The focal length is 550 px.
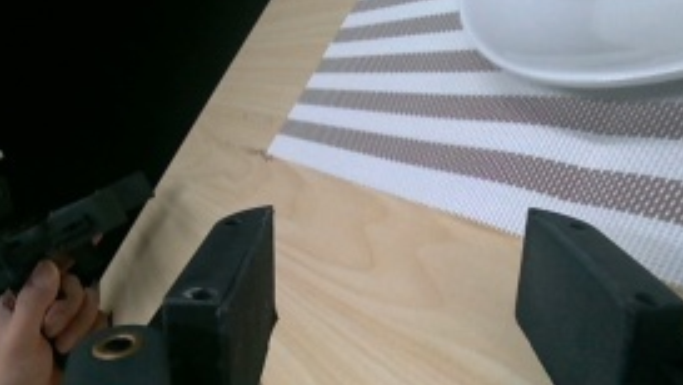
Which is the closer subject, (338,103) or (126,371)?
(126,371)

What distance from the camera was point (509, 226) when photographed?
6.62 inches

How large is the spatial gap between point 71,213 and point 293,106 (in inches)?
5.92

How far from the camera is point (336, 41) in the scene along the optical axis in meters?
0.350

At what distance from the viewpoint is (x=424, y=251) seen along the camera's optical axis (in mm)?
193

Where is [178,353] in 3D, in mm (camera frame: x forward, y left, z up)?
(71, 21, -21)

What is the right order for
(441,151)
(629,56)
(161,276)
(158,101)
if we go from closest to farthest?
1. (629,56)
2. (441,151)
3. (161,276)
4. (158,101)

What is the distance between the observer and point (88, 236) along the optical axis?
0.335 meters

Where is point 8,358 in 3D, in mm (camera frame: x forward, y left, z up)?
(343, 212, -106)

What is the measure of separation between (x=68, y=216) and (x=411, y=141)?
21.9cm

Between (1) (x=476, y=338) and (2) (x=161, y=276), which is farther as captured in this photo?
(2) (x=161, y=276)

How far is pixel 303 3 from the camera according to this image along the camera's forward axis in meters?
0.442

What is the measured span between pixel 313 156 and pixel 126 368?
0.767 feet

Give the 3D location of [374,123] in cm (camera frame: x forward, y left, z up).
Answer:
(26.3, -1.6, 3.3)

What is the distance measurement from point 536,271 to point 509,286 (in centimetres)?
6.5

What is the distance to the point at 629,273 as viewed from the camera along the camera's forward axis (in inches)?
2.95

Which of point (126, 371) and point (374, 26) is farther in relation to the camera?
point (374, 26)

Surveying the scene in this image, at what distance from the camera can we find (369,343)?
0.629 feet

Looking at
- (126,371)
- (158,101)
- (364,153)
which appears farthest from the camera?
(158,101)

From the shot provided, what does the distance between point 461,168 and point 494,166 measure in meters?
0.015

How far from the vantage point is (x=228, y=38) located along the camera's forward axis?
1089mm

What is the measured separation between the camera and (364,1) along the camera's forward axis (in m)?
0.347

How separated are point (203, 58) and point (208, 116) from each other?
0.634 m
